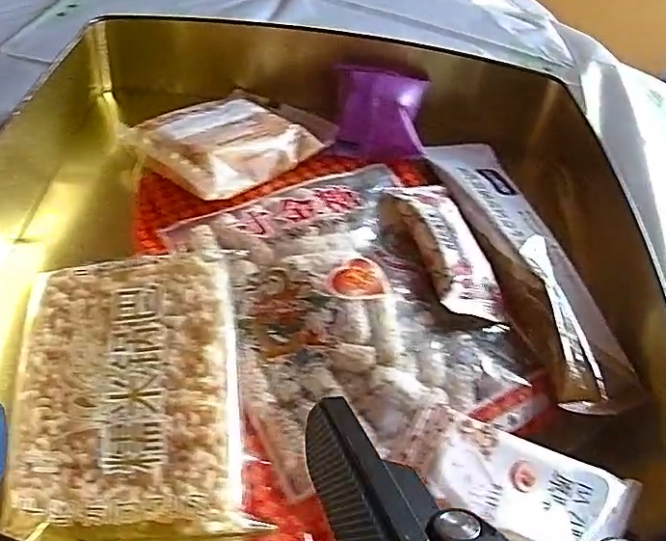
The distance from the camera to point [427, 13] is 459 millimetres.
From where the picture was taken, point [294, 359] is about 213 millimetres away.
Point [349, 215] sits 265 millimetres from the camera.
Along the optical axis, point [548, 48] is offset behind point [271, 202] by 186 millimetres.
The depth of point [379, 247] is 256 millimetres.
